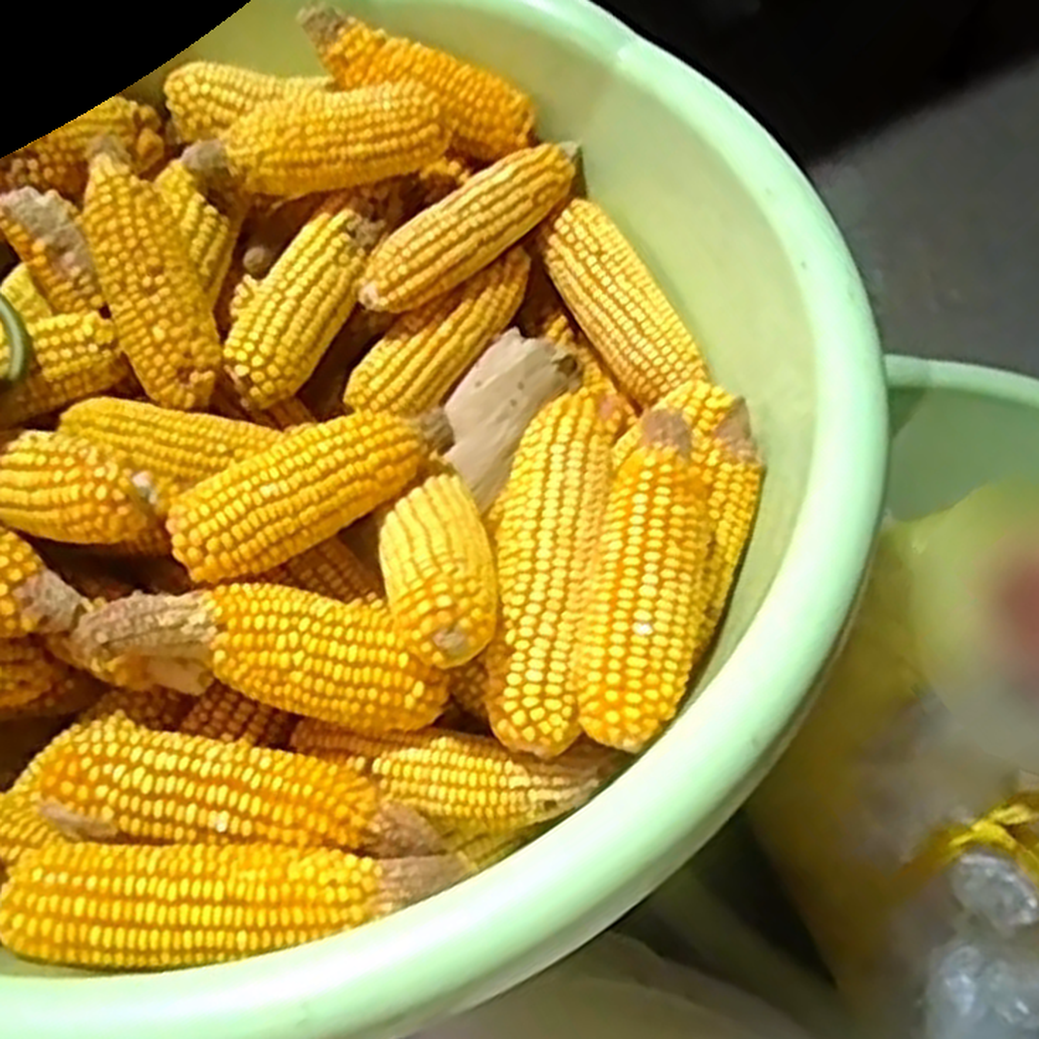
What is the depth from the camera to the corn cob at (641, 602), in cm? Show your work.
Opposite edges: (677, 413), (614, 749)
True size across the line of sight ≈ 14.0 cm
Size in the image = √((677 − 614)² + (749 − 413)²) = 342 px
Focal length ≈ 1080 px
Distance from the camera = focal length × true size / size in the image = 1080 × 14.0 / 342 = 44.2 cm
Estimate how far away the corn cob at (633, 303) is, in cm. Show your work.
Opposite edges: (555, 212), (673, 390)
True size across the line of sight ≈ 11.8 cm
Size in the image = √((673 − 555)² + (390 − 212)²) = 214 px
Distance from the camera = focal length × true size / size in the image = 1080 × 11.8 / 214 = 59.6 cm
